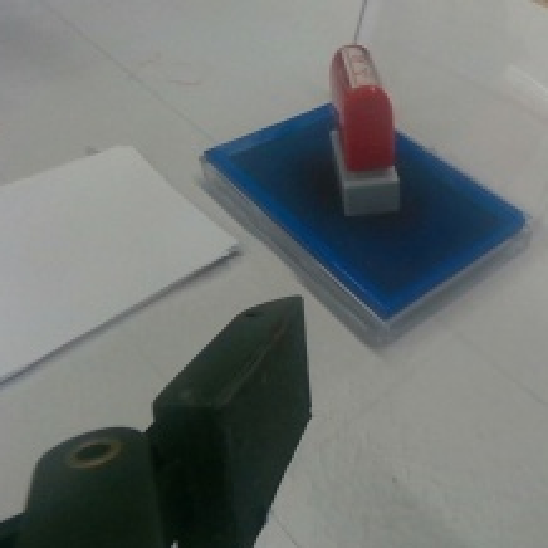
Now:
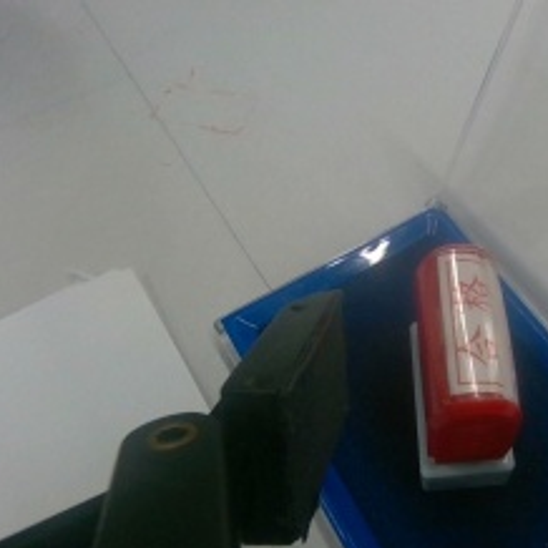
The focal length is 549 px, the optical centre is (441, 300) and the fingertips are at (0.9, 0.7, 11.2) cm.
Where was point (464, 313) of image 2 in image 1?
[356, 65]
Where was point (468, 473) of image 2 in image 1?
[371, 184]
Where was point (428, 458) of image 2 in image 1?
[346, 173]
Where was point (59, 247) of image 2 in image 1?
[70, 142]
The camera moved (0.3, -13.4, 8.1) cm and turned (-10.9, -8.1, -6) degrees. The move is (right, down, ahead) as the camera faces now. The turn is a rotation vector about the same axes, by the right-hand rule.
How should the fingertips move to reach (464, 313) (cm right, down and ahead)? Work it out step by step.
Match in image 1: (356, 65)
Lens distortion: small
Corrected for the turn = (356, 65) rotated by (10.9, 8.1, 6) degrees = (463, -73)
Disparity in y = -73 − 313 = -386 px
Pixels from centre = -73 − 300 = -373 px
Depth = (focal length × move down − pixels from centre × move ahead) / disparity = (549 × (-13.4) − (-373) × 8.1) / (-386) = (-7356.6 − (-3021.3)) / (-386) = -4335.3 / (-386) = 11.2 cm
Right of the camera = (x − centre x) × depth / focal length = (464 − 441) × 11.2 / 549 = 0.5 cm
Down from the camera = (y − centre y) × depth / focal length = (313 − 300) × 11.2 / 549 = 0.3 cm
From the fingertips = (right, down, depth) − fingertips = (0.5, 0.3, 11.2) − (0.9, 0.7, 11.2) = (-0.4, -0.4, 0.0) cm
Is that point where the fingertips would close? yes
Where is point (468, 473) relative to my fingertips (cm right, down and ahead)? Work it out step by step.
Match in image 1: (371, 184)
Lens distortion: small
Corrected for the turn = (371, 184) rotated by (10.9, 8.1, 6) degrees = (466, 67)
Disparity in y = 67 − 473 = -406 px
Pixels from centre = 67 − 300 = -233 px
Depth = (focal length × move down − pixels from centre × move ahead) / disparity = (549 × (-13.4) − (-233) × 8.1) / (-406) = (-7356.6 − (-1887.3)) / (-406) = -5469.3 / (-406) = 13.5 cm
Right of the camera = (x − centre x) × depth / focal length = (468 − 441) × 13.5 / 549 = 0.7 cm
Down from the camera = (y − centre y) × depth / focal length = (473 − 300) × 13.5 / 549 = 4.3 cm
From the fingertips = (right, down, depth) − fingertips = (0.7, 4.3, 13.5) − (0.9, 0.7, 11.2) = (-0.2, 3.6, 2.3) cm
Is that point where the fingertips would close? no
